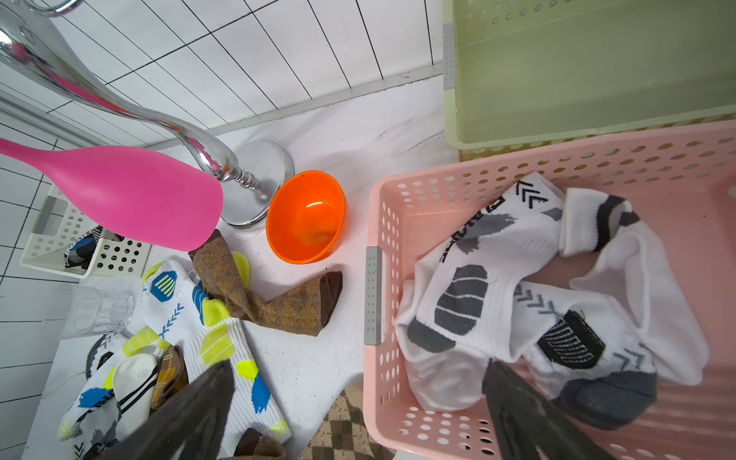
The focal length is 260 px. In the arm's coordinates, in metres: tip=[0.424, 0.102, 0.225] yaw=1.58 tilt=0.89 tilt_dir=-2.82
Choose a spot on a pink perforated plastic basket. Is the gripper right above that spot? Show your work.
Pink perforated plastic basket: at (398, 191)
Where the gripper would land: (424, 352)
Offset right in the image ≈ -0.009 m
Offset up in the image ≈ 0.144 m
Image right, in the arm's axes = (cos(yaw), sin(yaw)) = (cos(1.58), sin(1.58)) = (-0.009, 1.000)
Image up, in the arm's axes = (-sin(yaw), cos(yaw)) = (-1.000, -0.009)
Move = offset right × image right + offset up × image up = -0.009 × (-0.009, 1.000) + 0.144 × (-1.000, -0.009) = (-0.144, -0.010) m
New position = tip + move = (0.424, 0.102) + (-0.144, -0.010) = (0.280, 0.092) m
Length of the move = √((-0.144)² + (-0.010)²) = 0.144 m
Lined up (within 0.02 m)? 0.144 ≥ 0.02, so no
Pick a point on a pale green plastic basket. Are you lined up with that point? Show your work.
Pale green plastic basket: at (597, 59)
Where the gripper would land: (424, 352)
Offset right in the image ≈ 0.212 m
Offset up in the image ≈ 0.280 m
Image right, in the arm's axes = (cos(yaw), sin(yaw)) = (cos(1.58), sin(1.58)) = (-0.009, 1.000)
Image up, in the arm's axes = (-sin(yaw), cos(yaw)) = (-1.000, -0.009)
Move = offset right × image right + offset up × image up = 0.212 × (-0.009, 1.000) + 0.280 × (-1.000, -0.009) = (-0.282, 0.209) m
New position = tip + move = (0.424, 0.102) + (-0.282, 0.209) = (0.142, 0.311) m
Length of the move = √((-0.282)² + 0.209²) = 0.351 m
Lined up (within 0.02 m)? 0.351 ≥ 0.02, so no
